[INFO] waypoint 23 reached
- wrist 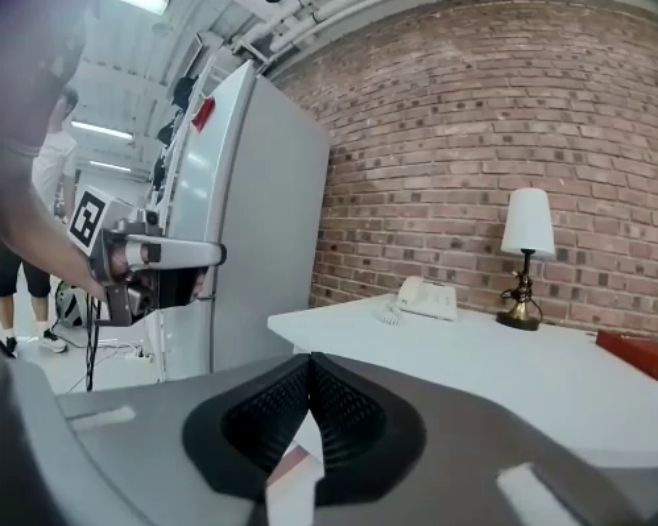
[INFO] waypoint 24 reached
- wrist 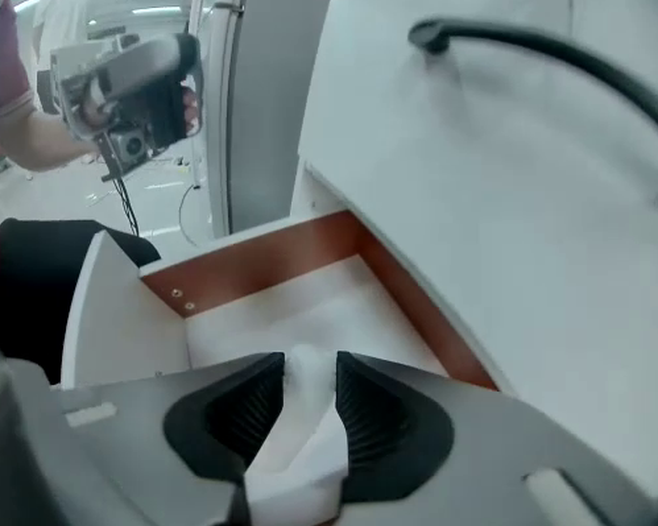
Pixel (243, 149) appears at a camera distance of 44 centimetres.
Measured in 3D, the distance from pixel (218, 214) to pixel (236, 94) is 32 centimetres.
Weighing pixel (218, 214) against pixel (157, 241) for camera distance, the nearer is pixel (218, 214).
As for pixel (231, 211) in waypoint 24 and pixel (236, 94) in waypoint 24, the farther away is pixel (231, 211) in waypoint 24.
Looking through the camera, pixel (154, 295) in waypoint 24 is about 17 centimetres away.
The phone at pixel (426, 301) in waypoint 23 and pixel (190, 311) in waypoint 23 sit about 72 centimetres from each other.
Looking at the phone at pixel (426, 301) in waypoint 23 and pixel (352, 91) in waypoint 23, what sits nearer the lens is the phone at pixel (426, 301) in waypoint 23.
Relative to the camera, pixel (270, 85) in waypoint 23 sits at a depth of 60 centimetres.
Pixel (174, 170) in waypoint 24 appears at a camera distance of 91 centimetres.
